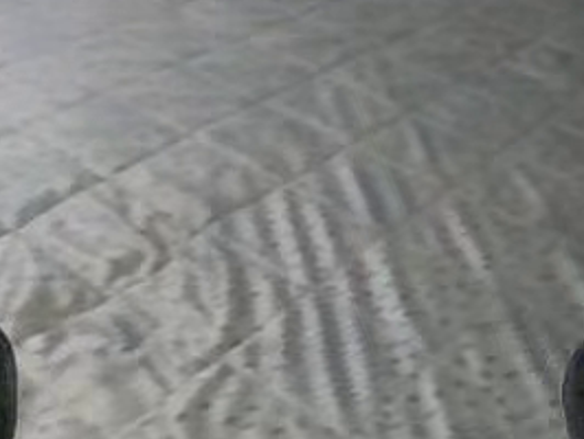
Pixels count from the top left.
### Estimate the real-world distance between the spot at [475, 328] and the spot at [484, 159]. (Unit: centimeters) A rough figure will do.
23

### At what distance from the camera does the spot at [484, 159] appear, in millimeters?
793

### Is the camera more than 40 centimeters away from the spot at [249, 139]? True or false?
True.

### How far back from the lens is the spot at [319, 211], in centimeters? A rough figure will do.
69

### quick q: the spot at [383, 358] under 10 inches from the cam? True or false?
False.

